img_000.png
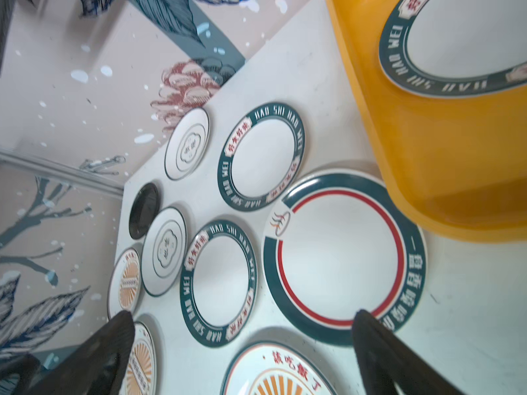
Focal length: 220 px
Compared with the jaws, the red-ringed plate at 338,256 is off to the right.
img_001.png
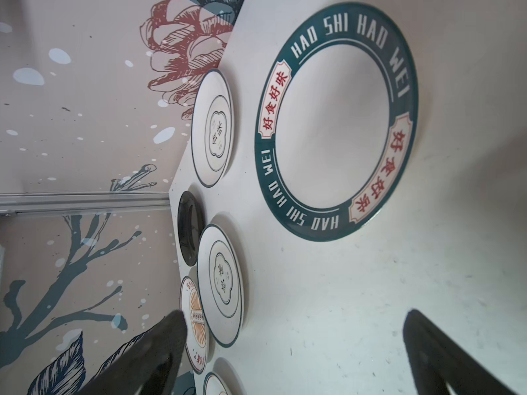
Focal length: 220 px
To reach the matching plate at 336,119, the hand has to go right.
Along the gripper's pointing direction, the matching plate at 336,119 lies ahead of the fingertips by 133 mm.
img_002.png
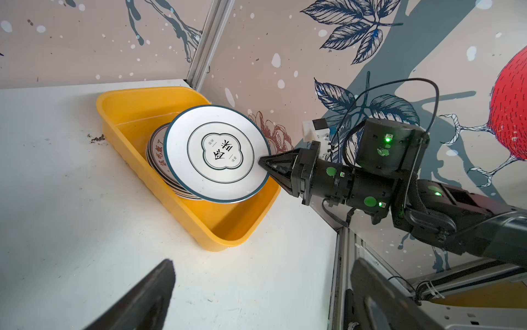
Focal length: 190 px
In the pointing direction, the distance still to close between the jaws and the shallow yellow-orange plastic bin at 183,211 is 165 mm.
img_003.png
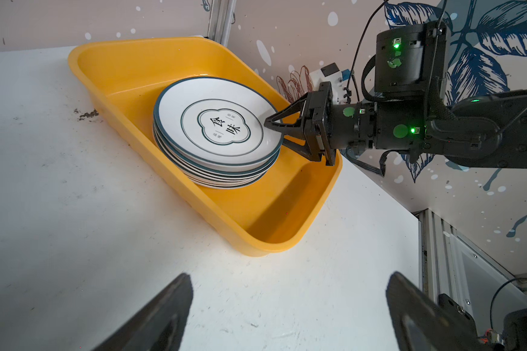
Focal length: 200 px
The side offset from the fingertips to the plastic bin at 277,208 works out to 16 mm left.
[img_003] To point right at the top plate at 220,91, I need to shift 114 mm left and 36 mm up.
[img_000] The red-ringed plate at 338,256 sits 256 mm from the camera.
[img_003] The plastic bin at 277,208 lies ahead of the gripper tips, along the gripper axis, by 202 mm.
